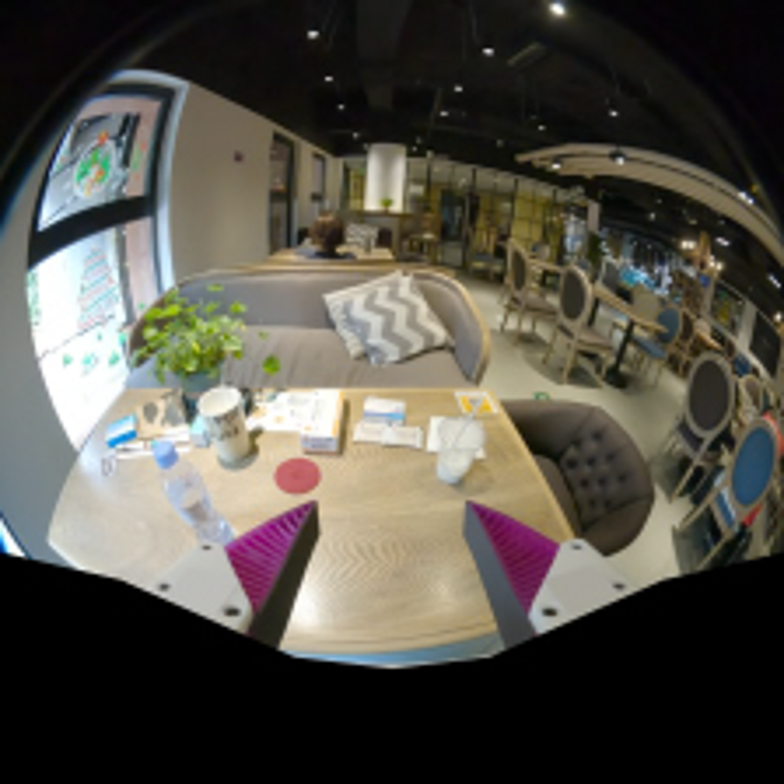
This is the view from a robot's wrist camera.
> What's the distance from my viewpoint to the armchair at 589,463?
0.841m, roughly.
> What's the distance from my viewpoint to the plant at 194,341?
0.558m, roughly.
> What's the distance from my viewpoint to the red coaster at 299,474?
0.553m, roughly.
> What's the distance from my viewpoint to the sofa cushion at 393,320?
1.376m, roughly.
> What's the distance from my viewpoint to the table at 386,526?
0.478m, roughly.
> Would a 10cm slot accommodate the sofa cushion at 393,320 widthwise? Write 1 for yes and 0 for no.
0
